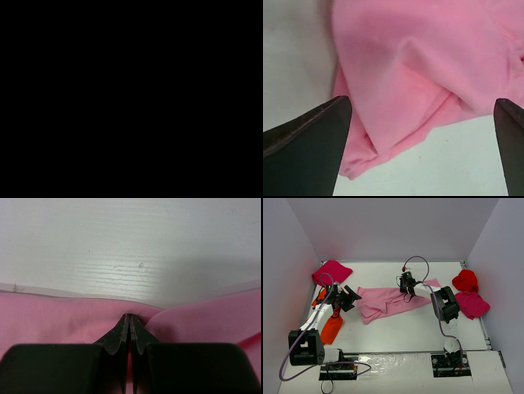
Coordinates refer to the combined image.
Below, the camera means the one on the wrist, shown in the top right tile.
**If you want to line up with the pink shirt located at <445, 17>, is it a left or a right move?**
Right

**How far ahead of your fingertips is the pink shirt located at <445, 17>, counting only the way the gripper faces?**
Around 10.3 centimeters

